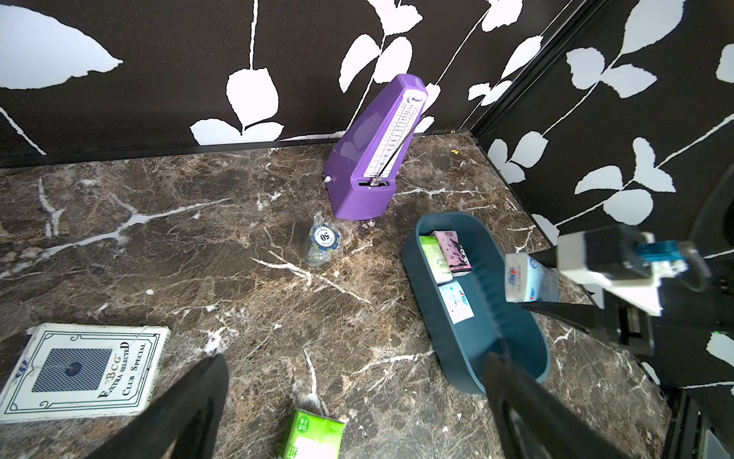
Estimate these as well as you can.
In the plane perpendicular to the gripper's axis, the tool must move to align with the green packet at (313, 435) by 45 millimeters to the left and 192 millimeters down.
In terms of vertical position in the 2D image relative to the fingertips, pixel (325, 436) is further down.
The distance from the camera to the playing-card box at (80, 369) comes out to 211 millimeters.
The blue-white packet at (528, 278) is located 265 millimeters from the end effector's fingertips.
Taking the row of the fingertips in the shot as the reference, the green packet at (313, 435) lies below it.
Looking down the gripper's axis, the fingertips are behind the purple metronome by 290 millimeters.
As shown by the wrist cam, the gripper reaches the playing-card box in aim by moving down.
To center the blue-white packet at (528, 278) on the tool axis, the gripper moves 186 millimeters to the right and 92 millimeters down.
